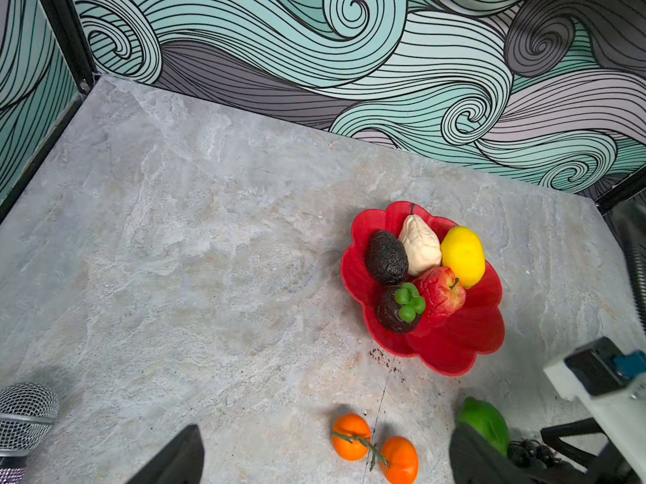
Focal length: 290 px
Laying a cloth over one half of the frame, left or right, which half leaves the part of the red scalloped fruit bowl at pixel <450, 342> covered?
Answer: right
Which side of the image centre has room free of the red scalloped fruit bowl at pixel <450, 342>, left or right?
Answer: left
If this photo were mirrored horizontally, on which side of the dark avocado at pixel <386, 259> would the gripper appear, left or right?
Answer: right
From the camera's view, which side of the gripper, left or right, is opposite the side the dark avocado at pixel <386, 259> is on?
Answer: left
